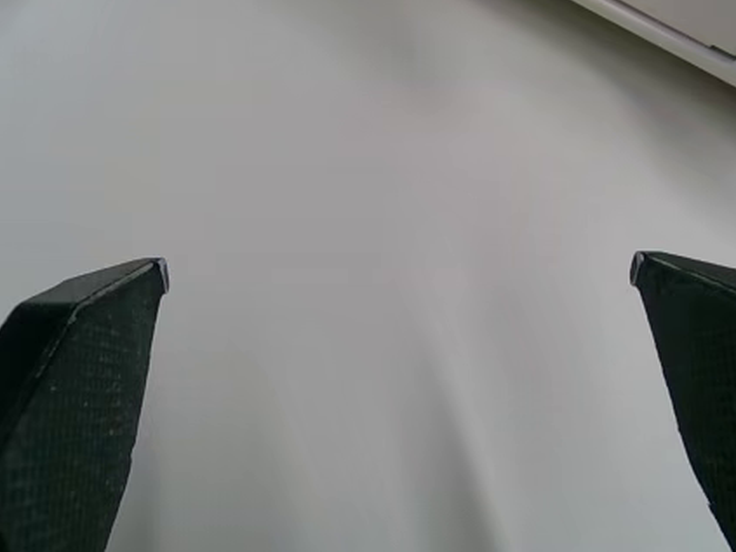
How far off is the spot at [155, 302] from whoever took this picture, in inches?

3.9 inches

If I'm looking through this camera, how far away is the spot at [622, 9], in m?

0.231 meters

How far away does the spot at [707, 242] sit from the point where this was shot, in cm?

20.4 centimeters

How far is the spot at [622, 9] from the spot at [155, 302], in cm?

20.1 centimeters

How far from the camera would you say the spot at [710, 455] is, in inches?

3.2 inches

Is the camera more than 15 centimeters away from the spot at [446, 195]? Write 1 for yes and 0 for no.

1

